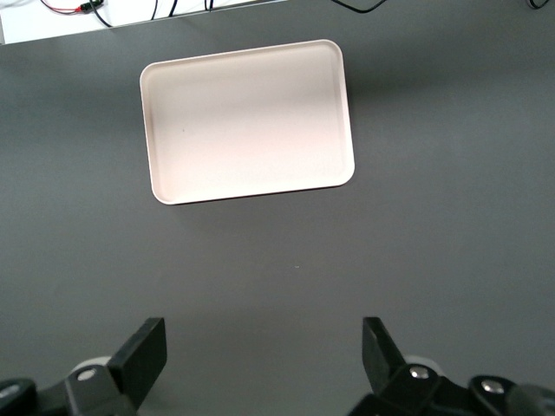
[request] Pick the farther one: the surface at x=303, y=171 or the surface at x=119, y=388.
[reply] the surface at x=303, y=171
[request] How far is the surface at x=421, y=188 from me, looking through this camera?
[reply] about 0.612 meters
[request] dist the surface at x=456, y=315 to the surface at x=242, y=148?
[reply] about 0.504 meters
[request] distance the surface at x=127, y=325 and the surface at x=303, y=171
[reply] about 0.453 meters
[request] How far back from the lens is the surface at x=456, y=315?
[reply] about 0.615 meters
